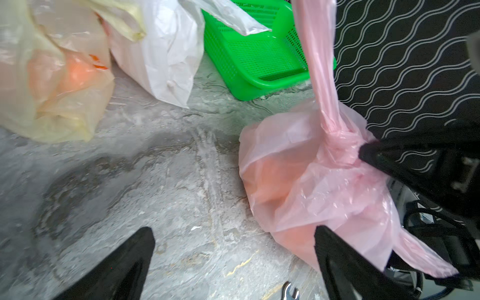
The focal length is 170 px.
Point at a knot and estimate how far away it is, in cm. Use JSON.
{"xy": [340, 144], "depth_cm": 17.5}
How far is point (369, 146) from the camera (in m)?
0.175
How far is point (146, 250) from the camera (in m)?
0.091
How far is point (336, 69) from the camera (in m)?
0.608
